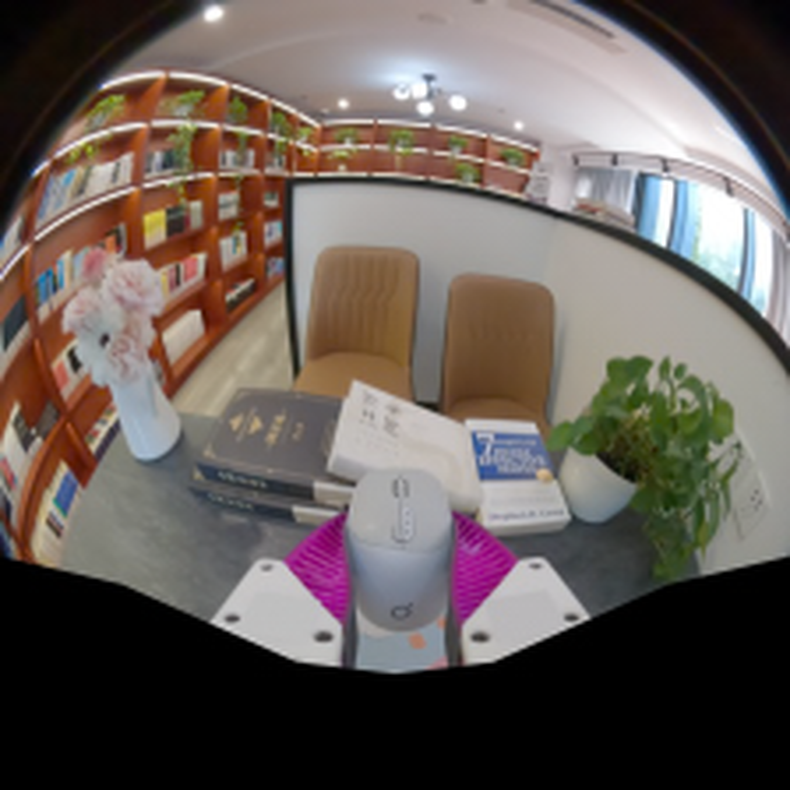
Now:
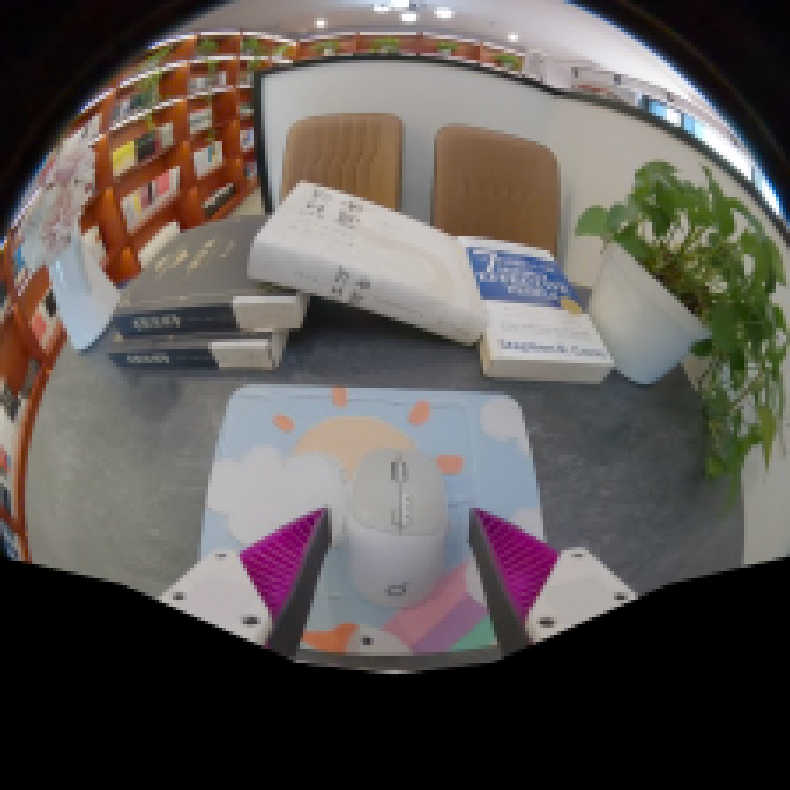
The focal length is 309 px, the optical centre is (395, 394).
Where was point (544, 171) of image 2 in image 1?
[542, 311]
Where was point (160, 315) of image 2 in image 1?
[248, 478]
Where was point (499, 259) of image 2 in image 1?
[494, 441]
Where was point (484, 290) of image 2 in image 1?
[482, 473]
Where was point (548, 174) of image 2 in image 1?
[545, 314]
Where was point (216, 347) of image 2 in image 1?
[297, 510]
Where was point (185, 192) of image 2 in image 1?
[210, 282]
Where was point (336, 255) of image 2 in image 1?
[387, 465]
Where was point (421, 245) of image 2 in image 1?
[440, 441]
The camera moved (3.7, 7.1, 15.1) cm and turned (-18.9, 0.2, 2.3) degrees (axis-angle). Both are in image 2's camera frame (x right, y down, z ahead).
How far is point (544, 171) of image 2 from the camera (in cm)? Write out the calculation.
Same point in image 1: (542, 311)
Lens distortion: too large to triangulate
Depth ≈ 64.1 cm
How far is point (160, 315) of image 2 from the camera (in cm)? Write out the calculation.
Same point in image 1: (248, 478)
Lens distortion: too large to triangulate
Depth ≈ 22.6 cm
